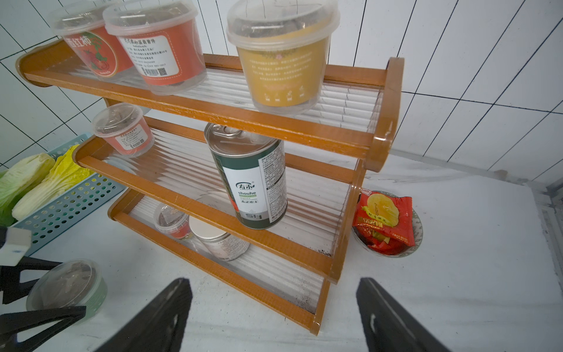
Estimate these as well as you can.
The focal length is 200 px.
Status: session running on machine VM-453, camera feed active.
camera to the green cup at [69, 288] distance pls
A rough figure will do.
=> About 28 cm
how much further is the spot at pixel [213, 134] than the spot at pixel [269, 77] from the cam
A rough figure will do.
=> About 5 cm
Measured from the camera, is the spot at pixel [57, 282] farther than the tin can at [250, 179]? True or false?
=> True
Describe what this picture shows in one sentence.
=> A wooden-framed rack with lidded tubs and cans on its shelves stands on a pale surface against a white tiled wall, with a basket of leafy vegetables to the left and a bowl of red packets to the right.
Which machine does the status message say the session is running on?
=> VM-453
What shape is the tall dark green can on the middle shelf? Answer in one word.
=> Cylindrical
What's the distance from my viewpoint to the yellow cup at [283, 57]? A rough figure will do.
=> About 13 cm
